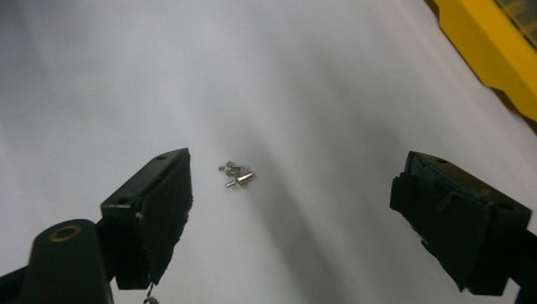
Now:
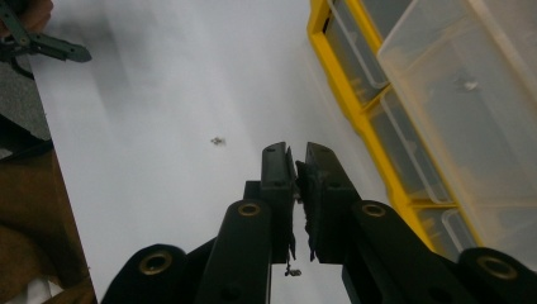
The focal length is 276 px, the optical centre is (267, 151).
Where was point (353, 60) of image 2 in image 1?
out of view
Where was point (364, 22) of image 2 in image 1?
out of view
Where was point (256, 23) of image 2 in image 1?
out of view
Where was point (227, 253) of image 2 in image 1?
on the gripper
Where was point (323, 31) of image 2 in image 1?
out of view
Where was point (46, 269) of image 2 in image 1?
out of view
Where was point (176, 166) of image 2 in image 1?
hidden
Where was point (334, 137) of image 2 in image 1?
[472, 133]
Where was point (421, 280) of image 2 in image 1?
on the gripper
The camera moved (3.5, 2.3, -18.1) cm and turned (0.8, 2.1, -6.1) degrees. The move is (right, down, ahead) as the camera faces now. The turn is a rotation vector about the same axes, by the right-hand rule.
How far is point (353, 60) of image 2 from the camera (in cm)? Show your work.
In image 1: out of view, so can't triangulate
Depth by eye ~ 30.6 cm
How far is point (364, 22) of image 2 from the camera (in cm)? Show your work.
In image 1: out of view, so can't triangulate
Depth by eye ~ 25.6 cm
